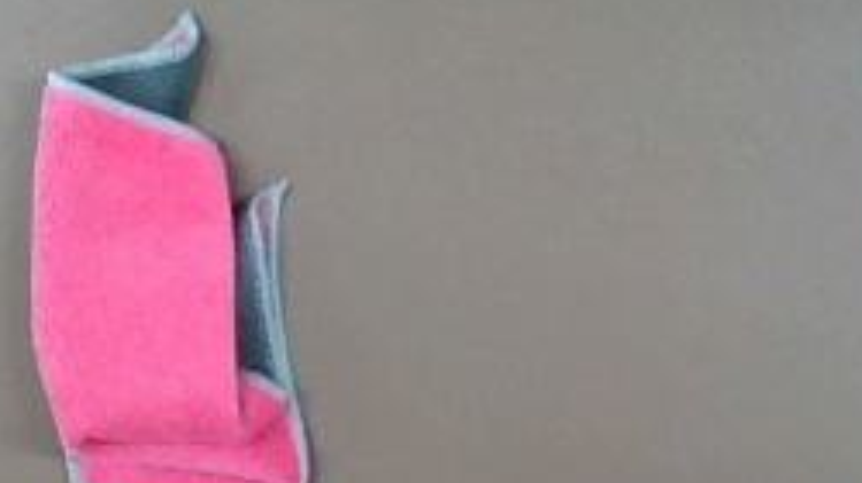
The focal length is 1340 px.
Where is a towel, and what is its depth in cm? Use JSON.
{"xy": [160, 319], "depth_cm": 54.1}
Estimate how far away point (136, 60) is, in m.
0.547
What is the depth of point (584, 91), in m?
0.560
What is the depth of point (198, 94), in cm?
56.1
